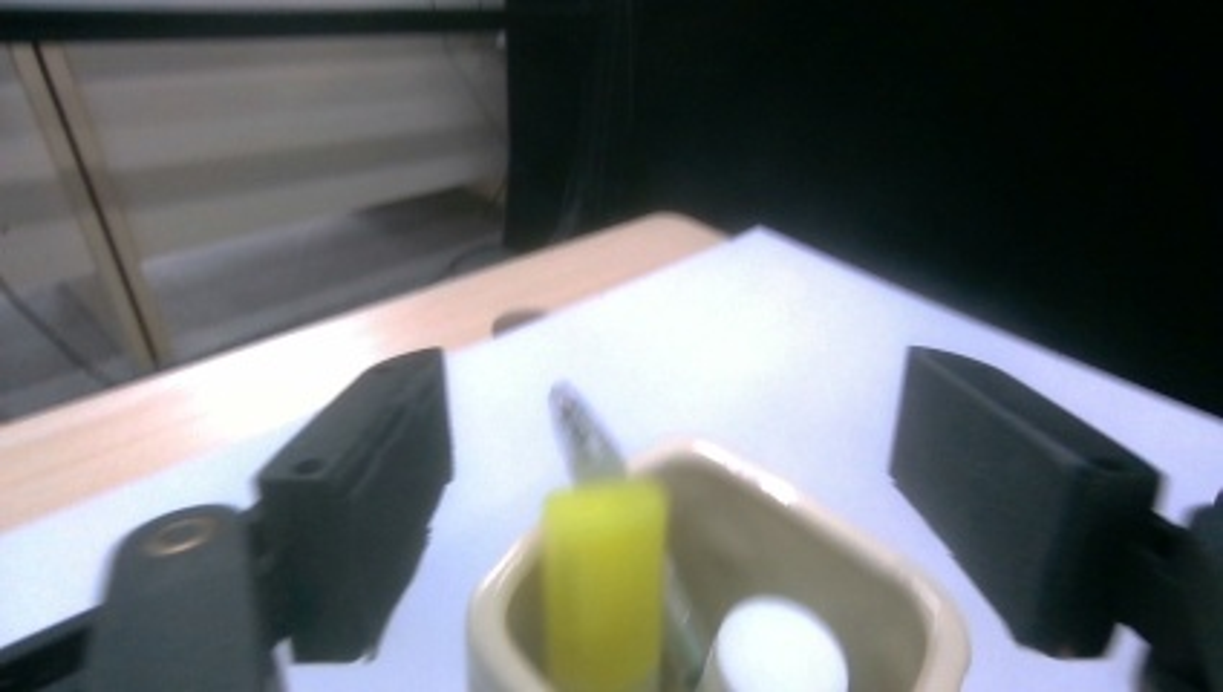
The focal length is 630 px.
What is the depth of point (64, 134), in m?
1.03
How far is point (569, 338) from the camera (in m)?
0.39
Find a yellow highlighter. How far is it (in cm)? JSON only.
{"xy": [604, 517], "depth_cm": 11.7}
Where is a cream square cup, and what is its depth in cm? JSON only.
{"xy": [757, 540], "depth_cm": 15.8}
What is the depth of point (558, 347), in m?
0.38
